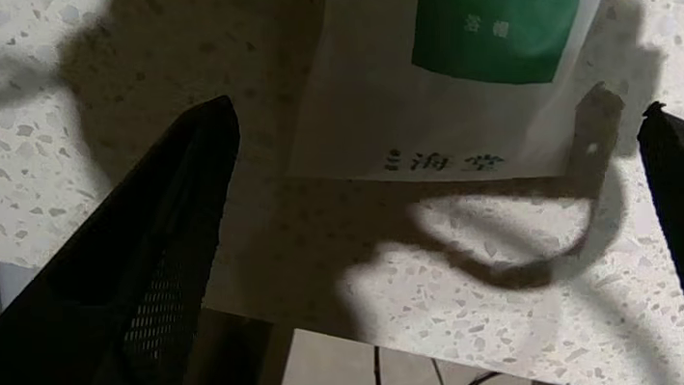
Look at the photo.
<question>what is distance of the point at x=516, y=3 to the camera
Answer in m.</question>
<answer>0.104</answer>
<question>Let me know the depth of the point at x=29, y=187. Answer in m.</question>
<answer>0.180</answer>
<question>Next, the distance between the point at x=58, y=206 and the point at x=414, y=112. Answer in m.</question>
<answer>0.113</answer>
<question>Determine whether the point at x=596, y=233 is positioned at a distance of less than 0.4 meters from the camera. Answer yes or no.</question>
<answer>yes</answer>
